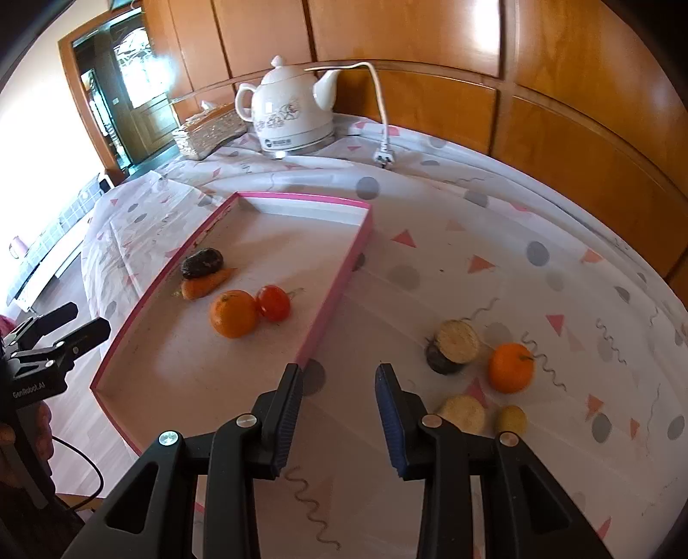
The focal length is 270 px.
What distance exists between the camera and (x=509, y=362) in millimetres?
156

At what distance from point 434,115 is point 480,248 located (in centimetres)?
26.6

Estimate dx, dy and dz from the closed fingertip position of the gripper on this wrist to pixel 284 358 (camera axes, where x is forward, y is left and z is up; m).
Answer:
(0.071, 0.043, -0.009)

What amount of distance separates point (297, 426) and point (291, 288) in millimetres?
122

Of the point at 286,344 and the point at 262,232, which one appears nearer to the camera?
the point at 286,344

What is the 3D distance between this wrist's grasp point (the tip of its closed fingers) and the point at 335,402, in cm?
6.4

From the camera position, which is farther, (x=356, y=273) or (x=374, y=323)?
(x=356, y=273)

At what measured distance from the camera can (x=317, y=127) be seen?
39.5 cm

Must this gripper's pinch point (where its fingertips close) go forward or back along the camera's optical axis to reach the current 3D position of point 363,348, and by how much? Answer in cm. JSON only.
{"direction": "forward", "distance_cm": 7.5}

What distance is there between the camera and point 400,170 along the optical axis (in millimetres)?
353

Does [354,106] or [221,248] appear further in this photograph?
[354,106]

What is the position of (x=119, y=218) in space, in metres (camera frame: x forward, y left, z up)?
(0.434, 0.503, 0.187)

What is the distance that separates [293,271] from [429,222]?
0.16 metres

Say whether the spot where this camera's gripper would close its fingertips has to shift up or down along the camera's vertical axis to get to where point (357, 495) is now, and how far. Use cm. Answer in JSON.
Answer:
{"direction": "down", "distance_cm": 9.3}

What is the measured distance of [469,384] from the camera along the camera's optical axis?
179 millimetres

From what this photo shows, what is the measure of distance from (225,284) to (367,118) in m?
0.41

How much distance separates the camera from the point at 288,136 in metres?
0.40

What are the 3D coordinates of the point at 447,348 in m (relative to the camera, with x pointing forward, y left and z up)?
(0.172, -0.077, -0.034)

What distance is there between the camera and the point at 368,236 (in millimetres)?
268

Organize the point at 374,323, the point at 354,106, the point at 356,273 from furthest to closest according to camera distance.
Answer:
the point at 354,106 → the point at 356,273 → the point at 374,323

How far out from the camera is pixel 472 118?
300 millimetres

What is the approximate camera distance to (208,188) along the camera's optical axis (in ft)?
1.31

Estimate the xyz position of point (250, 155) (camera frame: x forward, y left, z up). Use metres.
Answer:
(0.460, 0.178, 0.293)

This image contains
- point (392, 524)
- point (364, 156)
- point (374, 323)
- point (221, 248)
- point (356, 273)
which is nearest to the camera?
point (392, 524)

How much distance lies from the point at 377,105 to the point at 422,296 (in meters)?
0.40

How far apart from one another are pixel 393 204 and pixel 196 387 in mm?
285

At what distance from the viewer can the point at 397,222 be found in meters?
0.28
